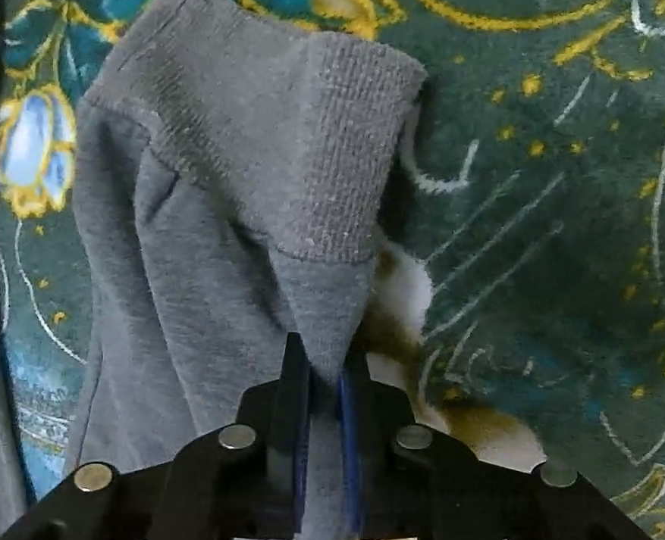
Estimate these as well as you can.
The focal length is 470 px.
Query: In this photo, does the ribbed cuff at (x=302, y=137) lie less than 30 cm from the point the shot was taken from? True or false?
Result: True
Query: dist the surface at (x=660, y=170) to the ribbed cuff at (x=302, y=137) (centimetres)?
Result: About 9.5 cm apart.
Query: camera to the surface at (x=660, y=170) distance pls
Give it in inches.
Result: 4.1 in or so.
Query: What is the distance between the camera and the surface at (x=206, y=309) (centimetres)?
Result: Close to 13.7 cm.
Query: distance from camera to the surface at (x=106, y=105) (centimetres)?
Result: Maybe 12.9 cm.
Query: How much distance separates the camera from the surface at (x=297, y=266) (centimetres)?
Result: 11.5 cm from the camera.
